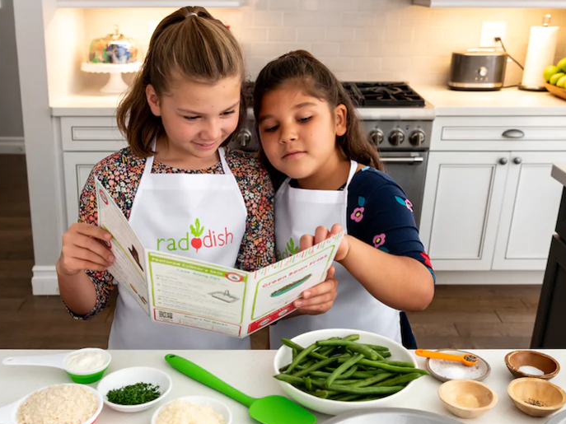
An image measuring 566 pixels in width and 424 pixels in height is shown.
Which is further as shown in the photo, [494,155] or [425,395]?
[494,155]

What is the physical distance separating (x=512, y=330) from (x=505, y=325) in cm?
5

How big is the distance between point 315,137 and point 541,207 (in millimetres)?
2363

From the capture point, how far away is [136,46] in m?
3.43

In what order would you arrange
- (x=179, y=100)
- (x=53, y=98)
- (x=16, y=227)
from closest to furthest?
1. (x=179, y=100)
2. (x=53, y=98)
3. (x=16, y=227)

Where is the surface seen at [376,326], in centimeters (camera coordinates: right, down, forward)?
(23, 28, 157)

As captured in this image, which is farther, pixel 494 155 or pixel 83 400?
pixel 494 155

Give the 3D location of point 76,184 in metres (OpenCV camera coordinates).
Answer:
(-1.02, -0.13, 3.19)

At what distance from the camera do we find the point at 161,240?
1518 millimetres

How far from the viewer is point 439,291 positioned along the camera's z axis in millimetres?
3553

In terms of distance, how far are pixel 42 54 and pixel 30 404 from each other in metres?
2.31

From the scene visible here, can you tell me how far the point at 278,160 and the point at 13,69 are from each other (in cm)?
491

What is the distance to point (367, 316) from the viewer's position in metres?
1.56

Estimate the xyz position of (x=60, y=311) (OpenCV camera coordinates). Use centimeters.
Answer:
(-110, 49, 320)

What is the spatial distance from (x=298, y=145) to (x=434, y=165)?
6.52 ft

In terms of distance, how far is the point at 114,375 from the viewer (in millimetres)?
1160

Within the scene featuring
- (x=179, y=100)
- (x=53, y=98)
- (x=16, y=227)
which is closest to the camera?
(x=179, y=100)

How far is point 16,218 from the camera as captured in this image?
437cm

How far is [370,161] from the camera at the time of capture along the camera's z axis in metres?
1.61

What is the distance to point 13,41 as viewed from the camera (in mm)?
5576

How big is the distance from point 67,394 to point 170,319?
0.25 m

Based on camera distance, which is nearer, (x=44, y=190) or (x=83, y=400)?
(x=83, y=400)

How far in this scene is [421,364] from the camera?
1.25 m
